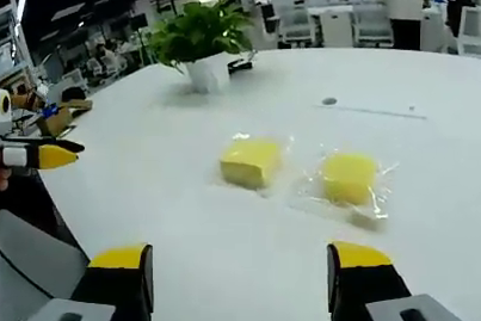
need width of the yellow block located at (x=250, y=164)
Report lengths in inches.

3.8 inches

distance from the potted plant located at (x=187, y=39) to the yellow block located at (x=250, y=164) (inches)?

21.9 inches

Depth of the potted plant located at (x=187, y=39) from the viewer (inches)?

30.7 inches

